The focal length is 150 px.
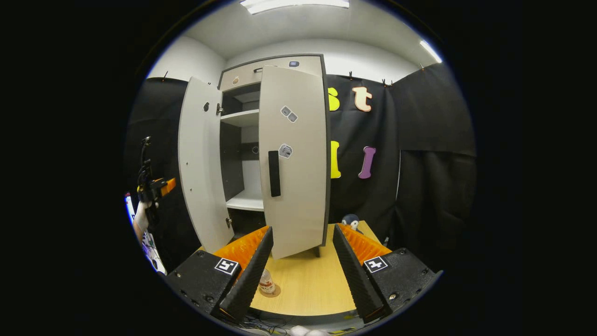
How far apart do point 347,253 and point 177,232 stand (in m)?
1.230

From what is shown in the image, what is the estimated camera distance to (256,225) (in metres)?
0.928

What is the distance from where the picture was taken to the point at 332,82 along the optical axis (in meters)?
1.019

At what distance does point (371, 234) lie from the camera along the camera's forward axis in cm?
85.4

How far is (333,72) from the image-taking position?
101.4cm

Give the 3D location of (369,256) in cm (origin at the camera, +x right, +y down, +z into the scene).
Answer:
(5.3, 6.0, 8.8)

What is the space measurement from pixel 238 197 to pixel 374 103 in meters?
1.362

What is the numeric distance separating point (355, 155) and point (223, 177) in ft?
3.133

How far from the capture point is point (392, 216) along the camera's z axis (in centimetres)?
123.4

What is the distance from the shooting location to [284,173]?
49.7 centimetres

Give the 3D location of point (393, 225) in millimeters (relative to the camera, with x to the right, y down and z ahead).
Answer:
(950, 469, 1198)

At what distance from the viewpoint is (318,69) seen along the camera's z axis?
48.4cm

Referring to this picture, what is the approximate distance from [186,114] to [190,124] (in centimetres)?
5.5

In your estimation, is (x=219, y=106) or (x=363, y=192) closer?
(x=219, y=106)

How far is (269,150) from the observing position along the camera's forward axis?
1.505ft

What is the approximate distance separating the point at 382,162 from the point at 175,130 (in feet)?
5.435

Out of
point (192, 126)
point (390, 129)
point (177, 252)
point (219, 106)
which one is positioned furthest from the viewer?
point (390, 129)

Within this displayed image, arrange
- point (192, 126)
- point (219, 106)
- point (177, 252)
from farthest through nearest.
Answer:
point (177, 252)
point (219, 106)
point (192, 126)

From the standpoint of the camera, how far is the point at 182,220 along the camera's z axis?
0.911 metres

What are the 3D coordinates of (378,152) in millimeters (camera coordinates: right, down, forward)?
(706, -283, 1133)

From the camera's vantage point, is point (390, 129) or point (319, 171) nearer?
point (319, 171)

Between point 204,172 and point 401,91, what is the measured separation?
64.63 inches

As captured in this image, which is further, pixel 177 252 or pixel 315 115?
pixel 177 252
